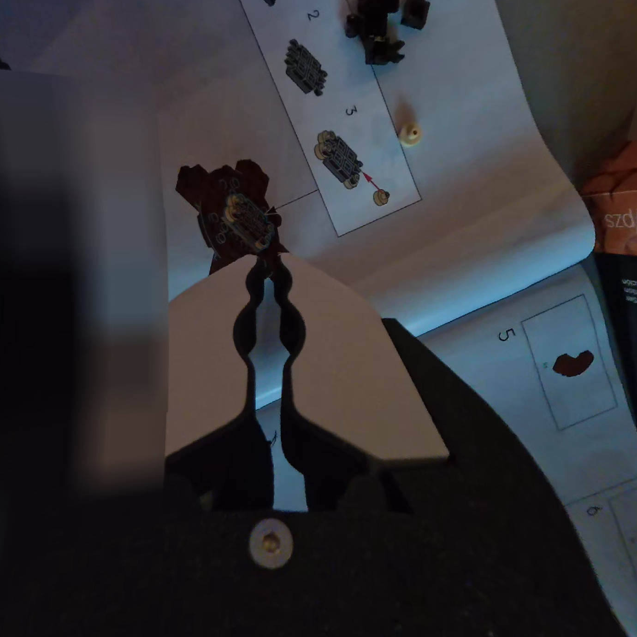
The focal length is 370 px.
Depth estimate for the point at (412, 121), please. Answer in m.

0.137 m

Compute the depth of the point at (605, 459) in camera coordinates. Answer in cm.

18.5 cm

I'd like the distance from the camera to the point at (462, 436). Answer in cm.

7.3 cm

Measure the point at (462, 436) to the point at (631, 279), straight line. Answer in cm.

12.1 cm

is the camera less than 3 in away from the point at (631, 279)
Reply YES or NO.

NO

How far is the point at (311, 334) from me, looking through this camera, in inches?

3.6 in

